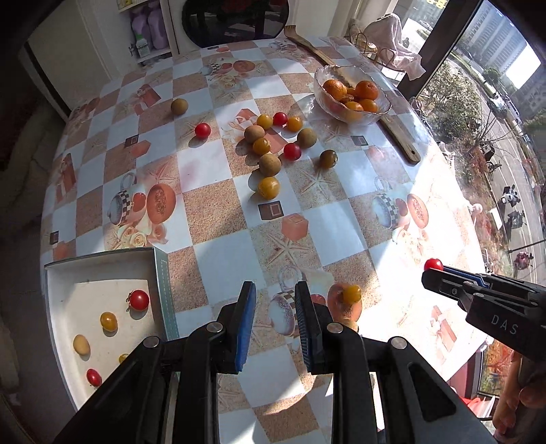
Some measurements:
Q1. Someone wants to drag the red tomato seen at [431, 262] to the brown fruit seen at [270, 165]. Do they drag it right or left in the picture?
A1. Left

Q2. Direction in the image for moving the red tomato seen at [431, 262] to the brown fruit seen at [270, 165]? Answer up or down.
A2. Up

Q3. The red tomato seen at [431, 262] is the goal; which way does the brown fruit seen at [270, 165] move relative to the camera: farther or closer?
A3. Closer

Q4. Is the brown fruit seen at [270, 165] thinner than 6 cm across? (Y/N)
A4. Y

